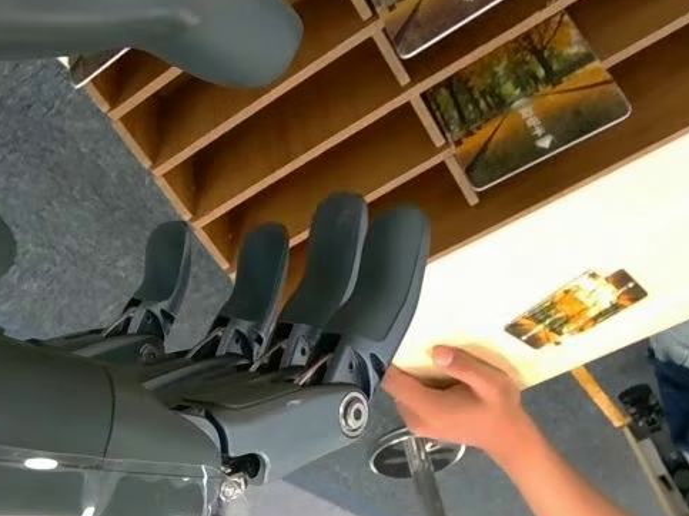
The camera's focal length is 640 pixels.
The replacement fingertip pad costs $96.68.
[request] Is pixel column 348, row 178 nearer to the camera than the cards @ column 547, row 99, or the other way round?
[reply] cards @ column 547, row 99
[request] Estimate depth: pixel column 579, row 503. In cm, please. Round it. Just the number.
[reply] 59
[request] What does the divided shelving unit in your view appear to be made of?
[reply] Wood
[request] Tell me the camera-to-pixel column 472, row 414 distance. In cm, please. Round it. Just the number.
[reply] 56
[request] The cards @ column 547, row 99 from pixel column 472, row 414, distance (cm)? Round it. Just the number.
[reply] 39
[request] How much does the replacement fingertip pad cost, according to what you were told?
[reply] $96.68
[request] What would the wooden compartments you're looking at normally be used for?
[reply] Storing and sorting items
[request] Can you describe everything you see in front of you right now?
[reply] My dark grey robotic fingers are stretched out over a light tabletop, with a person's hand touching its edge nearby. Next to the tabletop is a brown wooden unit split into compartments, with rectangular pieces showing autumn tree scenes lying on it. A grey-blue floor and a round metal stool-like base are visible below.
